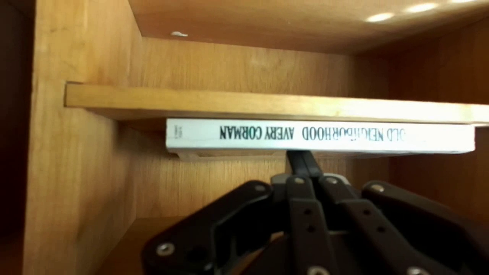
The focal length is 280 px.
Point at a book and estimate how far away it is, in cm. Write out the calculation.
Location: (263, 135)
Edge pixels: (319, 151), (320, 121)
Span in the image = sqrt((320 - 319)**2 + (151 - 121)**2) = 30 px
Real span ~ 1.5 cm
Distance = focal length * real span / span in the image = 280 * 1.5 / 30 = 14.0 cm
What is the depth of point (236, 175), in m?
0.265
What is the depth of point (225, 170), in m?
0.263
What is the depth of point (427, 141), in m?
0.156
